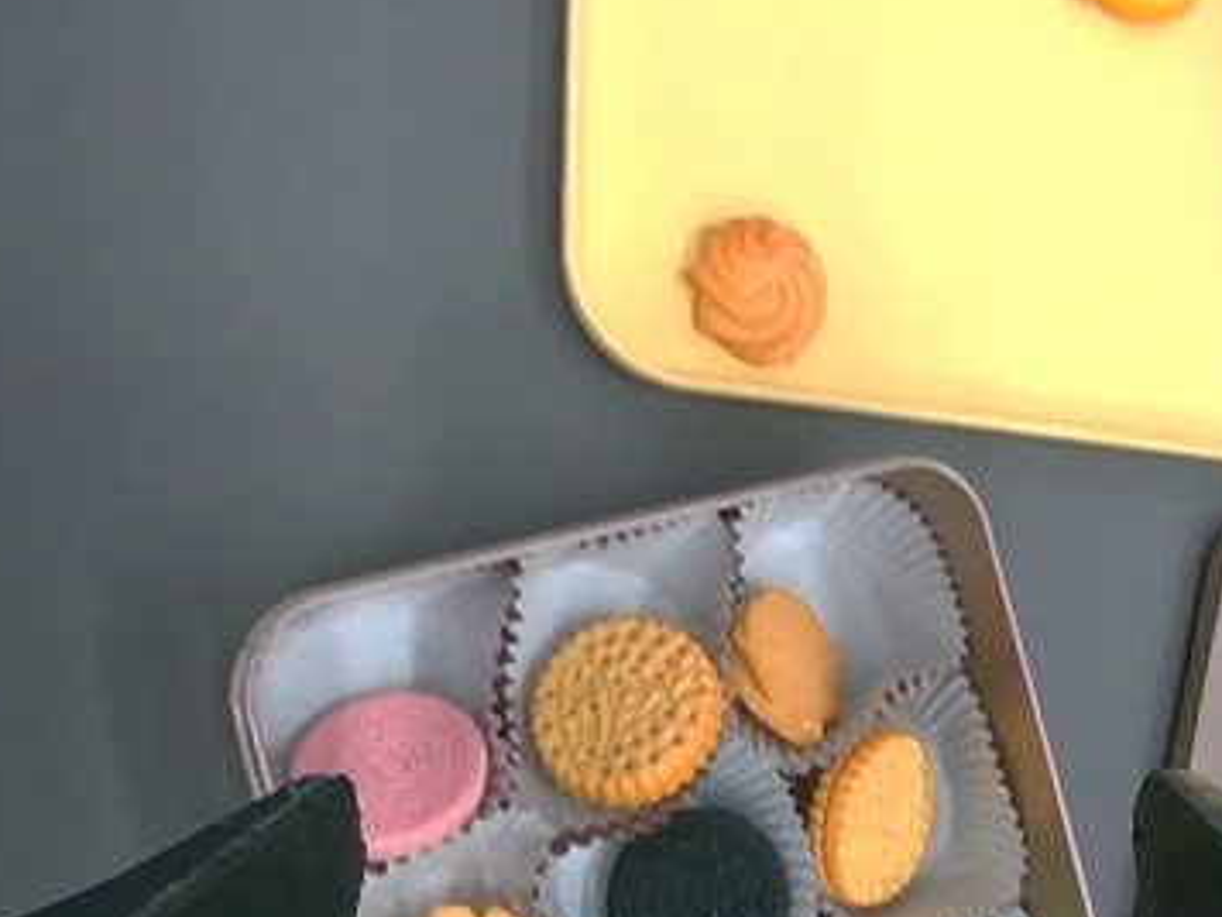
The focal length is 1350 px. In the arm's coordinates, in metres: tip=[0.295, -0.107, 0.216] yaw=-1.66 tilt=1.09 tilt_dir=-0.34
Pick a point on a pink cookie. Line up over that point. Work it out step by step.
Pink cookie: at (410, 750)
Spot straight below the gripper: (442, 830)
Gap right in the picture ≈ -0.006 m
Gap up in the picture ≈ 0.018 m
Picture right, in the arm's axes = (cos(yaw), sin(yaw)) = (cos(-1.66), sin(-1.66)) = (-0.089, -0.996)
Picture up, in the arm's axes = (-sin(yaw), cos(yaw)) = (0.996, -0.089)
Move = gap right × picture right + gap up × picture up = -0.006 × (-0.089, -0.996) + 0.018 × (0.996, -0.089) = (0.018, 0.004) m
Goal = tip + move = (0.295, -0.107) + (0.018, 0.004) = (0.313, -0.103) m
Distance to move = √(0.018² + 0.004²) = 0.018 m
Already lined up (within 0.02 m)? 0.018 < 0.02, so yes
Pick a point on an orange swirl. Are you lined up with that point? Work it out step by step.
Orange swirl: at (760, 279)
Spot straight below the gripper: (442, 830)
Gap right in the picture ≈ 0.085 m
Gap up in the picture ≈ 0.149 m
Picture right, in the arm's axes = (cos(yaw), sin(yaw)) = (cos(-1.66), sin(-1.66)) = (-0.089, -0.996)
Picture up, in the arm's axes = (-sin(yaw), cos(yaw)) = (0.996, -0.089)
Move = gap right × picture right + gap up × picture up = 0.085 × (-0.089, -0.996) + 0.149 × (0.996, -0.089) = (0.141, -0.098) m
Goal = tip + move = (0.295, -0.107) + (0.141, -0.098) = (0.436, -0.205) m
Distance to move = √(0.141² + (-0.098)²) = 0.172 m
Lined up (within 0.02 m)? 0.172 ≥ 0.02, so no
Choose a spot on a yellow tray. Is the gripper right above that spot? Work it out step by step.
Yellow tray: at (1096, 228)
Spot straight below the gripper: (442, 830)
Gap right in the picture ≈ 0.210 m
Gap up in the picture ≈ 0.193 m
Picture right, in the arm's axes = (cos(yaw), sin(yaw)) = (cos(-1.66), sin(-1.66)) = (-0.089, -0.996)
Picture up, in the arm's axes = (-sin(yaw), cos(yaw)) = (0.996, -0.089)
Move = gap right × picture right + gap up × picture up = 0.210 × (-0.089, -0.996) + 0.193 × (0.996, -0.089) = (0.174, -0.226) m
Goal = tip + move = (0.295, -0.107) + (0.174, -0.226) = (0.469, -0.333) m
Distance to move = √(0.174² + (-0.226)²) = 0.285 m
Lined up (within 0.02 m)? 0.285 ≥ 0.02, so no
